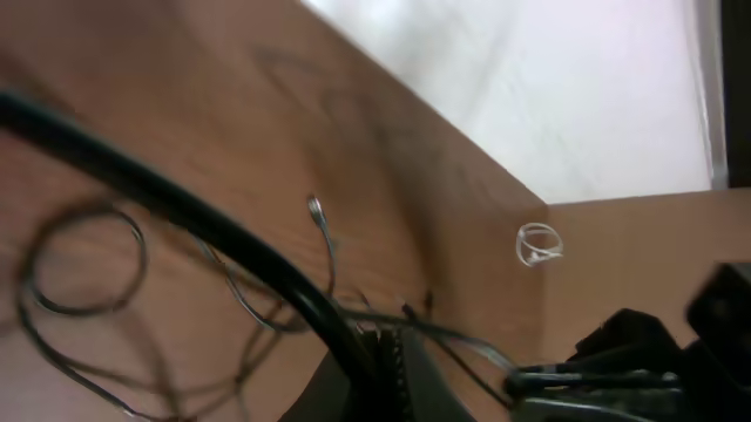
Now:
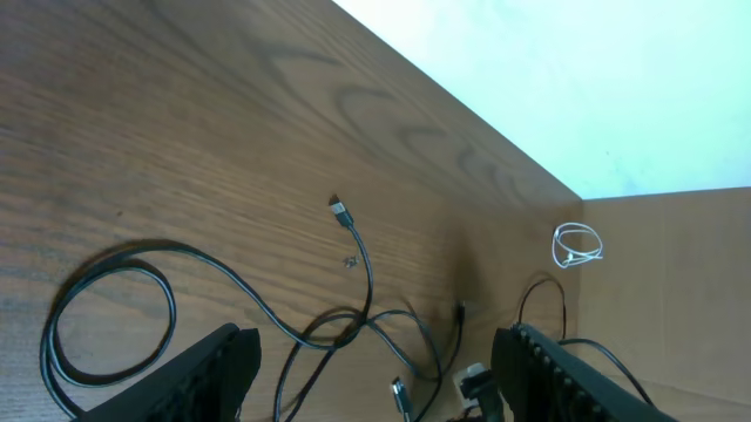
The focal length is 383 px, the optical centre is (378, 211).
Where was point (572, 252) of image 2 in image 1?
[535, 250]
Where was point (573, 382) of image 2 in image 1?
on the gripper
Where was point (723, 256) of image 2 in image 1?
[665, 255]
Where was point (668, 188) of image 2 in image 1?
[620, 194]
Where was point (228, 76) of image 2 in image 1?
[233, 77]
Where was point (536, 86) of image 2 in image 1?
[500, 97]
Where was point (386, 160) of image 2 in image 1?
[367, 156]
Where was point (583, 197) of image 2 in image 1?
[547, 202]
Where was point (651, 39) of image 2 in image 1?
[592, 61]
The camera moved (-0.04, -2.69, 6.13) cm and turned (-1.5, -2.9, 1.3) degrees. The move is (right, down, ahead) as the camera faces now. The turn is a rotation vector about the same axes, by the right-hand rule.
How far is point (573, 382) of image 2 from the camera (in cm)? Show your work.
Same point in image 1: it moves with the camera, so can't triangulate
Depth by eye ≈ 6.5 cm
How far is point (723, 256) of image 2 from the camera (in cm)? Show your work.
Same point in image 1: (665, 255)
Lens distortion: small
Without the rotation = (665, 255) rotated by (1.5, 2.9, -1.3) degrees = (697, 239)
Shift in x = 697 − 723 = -26 px
Pixels from centre = 697 − 378 = 319 px
Depth = (focal length × move right − pixels from centre × move ahead) ÷ shift = (383 × (-0.04) − 319 × 6.13) ÷ (-26) = (-15.32 − 1955.47) ÷ (-26) = -1970.79 ÷ (-26) = 75.8 cm
